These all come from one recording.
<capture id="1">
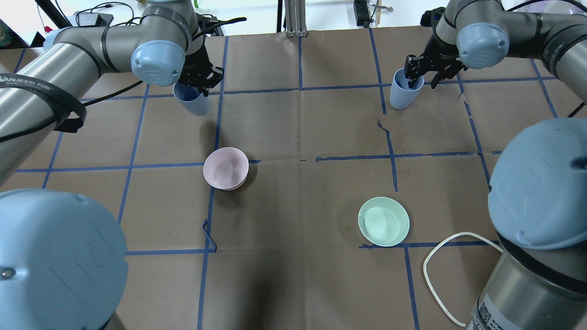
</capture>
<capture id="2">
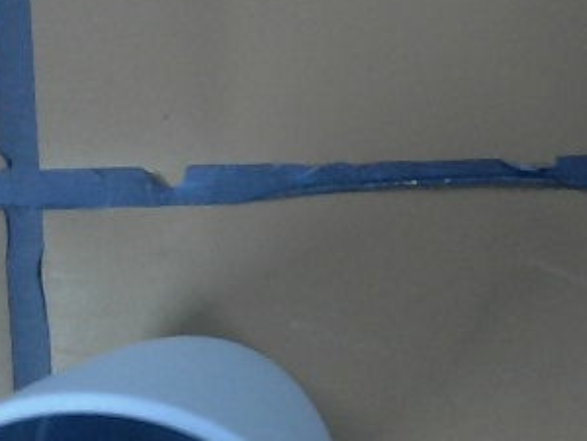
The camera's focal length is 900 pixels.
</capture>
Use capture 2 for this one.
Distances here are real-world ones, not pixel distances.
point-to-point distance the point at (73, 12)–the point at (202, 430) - 0.13 m.
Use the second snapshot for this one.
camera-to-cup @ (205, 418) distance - 0.13 m.
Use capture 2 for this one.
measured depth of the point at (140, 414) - 0.13 m.
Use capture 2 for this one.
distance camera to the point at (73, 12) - 0.22 m.
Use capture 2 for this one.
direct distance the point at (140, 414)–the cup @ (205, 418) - 0.01 m.
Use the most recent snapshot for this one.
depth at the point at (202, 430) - 0.13 m.
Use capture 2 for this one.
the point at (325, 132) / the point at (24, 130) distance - 0.07 m.
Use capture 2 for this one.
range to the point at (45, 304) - 0.22 m.
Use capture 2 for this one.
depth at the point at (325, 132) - 0.22 m.
